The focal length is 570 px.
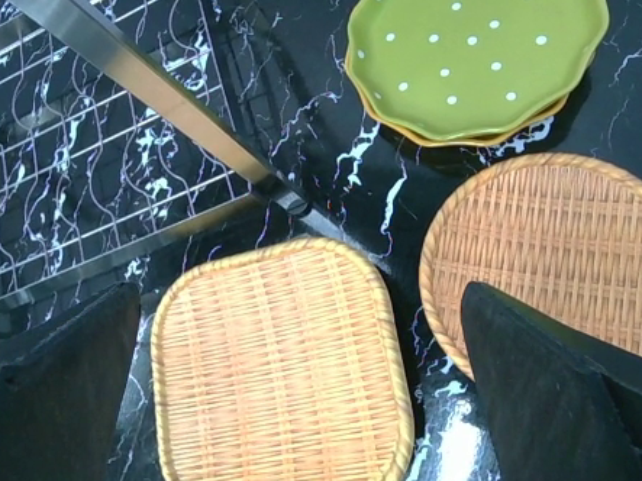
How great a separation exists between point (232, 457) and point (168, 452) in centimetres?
5.2

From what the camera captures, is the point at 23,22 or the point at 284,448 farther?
the point at 23,22

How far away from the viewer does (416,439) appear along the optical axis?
1.383 feet

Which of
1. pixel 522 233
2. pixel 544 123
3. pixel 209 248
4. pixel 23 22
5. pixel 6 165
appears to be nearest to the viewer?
pixel 522 233

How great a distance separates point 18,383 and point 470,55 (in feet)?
1.392

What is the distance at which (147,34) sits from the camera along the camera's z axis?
587mm

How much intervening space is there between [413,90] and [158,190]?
0.257 metres

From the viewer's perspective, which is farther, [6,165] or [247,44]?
[6,165]

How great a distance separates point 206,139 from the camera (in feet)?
1.137

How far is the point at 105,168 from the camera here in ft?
1.859

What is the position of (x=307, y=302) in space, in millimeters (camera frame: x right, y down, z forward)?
(-10, 47, 440)

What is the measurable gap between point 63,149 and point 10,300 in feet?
0.544

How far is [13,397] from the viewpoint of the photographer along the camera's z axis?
0.277 ft

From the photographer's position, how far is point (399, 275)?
45.1 cm

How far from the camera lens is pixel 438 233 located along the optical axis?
16.72 inches

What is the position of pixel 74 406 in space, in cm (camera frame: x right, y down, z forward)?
(-4.6, 3.1, 10.6)

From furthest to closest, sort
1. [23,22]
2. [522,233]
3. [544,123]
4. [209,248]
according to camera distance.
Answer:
[23,22] → [209,248] → [544,123] → [522,233]

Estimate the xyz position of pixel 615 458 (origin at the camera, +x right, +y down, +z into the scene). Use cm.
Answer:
(4.0, 2.9, 7.8)

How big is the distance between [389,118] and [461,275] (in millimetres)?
132

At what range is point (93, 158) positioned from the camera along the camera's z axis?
1.884 feet

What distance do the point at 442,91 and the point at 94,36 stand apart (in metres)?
0.278

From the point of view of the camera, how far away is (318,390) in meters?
0.427
